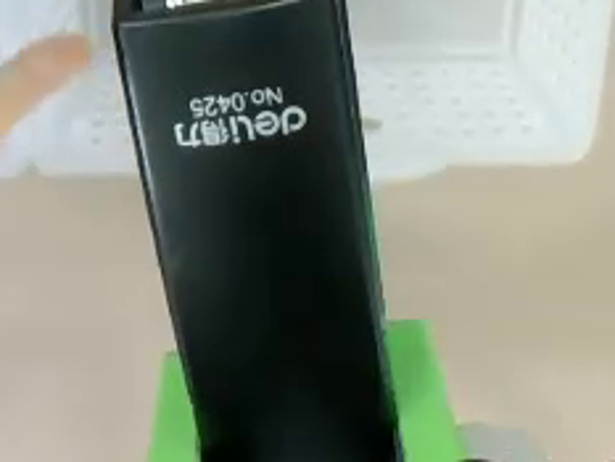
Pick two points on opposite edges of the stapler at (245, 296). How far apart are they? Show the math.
Real span ≈ 2.6 cm
Edge pixels: (171, 306), (377, 279)
Span in the image = √((377 - 171)² + (306 - 279)²) = 208 px
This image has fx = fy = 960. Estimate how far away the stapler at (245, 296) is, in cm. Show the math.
Depth = focal length × real span / span in the image = 960 × 2.6 / 208 = 12.0 cm
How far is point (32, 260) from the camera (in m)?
0.451
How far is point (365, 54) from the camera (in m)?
0.411
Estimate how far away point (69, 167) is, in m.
0.346
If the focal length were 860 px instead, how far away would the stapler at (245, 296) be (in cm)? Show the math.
Depth = focal length × real span / span in the image = 860 × 2.6 / 208 = 10.8 cm
